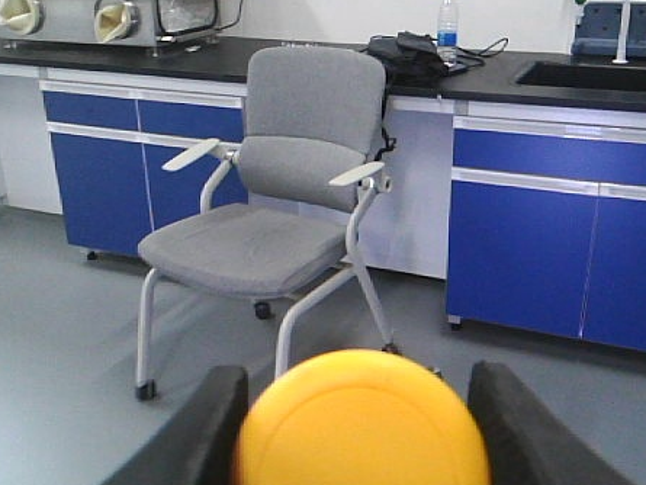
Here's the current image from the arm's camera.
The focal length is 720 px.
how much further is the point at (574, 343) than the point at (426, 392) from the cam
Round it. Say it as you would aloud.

Two hundred five centimetres

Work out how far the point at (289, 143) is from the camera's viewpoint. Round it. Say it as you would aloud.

Two hundred one centimetres

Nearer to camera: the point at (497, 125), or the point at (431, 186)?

The point at (497, 125)

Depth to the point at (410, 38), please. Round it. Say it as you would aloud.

Two hundred twelve centimetres

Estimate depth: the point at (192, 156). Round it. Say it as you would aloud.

One hundred ninety-eight centimetres

